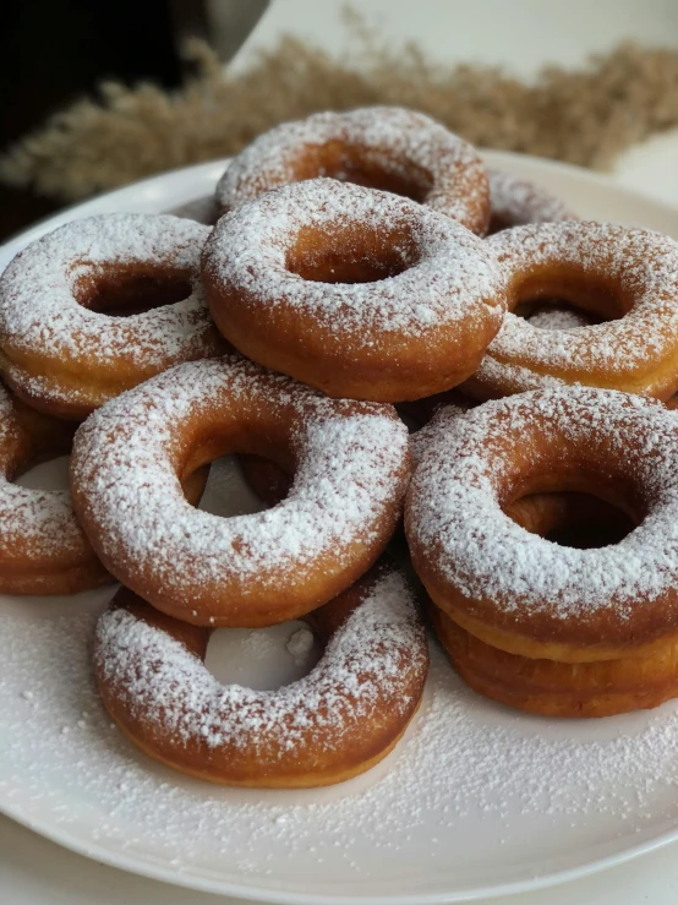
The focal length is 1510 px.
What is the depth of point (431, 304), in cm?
40.1
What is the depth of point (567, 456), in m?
0.41
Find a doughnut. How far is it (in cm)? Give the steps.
Pixel: (240, 545)
Edge pixels: (71, 486), (404, 494)
Apparent span = √((404 - 71)² + (494 - 486)²) = 333 px
Physical span ≈ 8.7 cm
Distance = focal length × physical span / apparent span = 1510 × 8.7 / 333 = 39.5 cm
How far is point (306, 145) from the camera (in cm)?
50.3
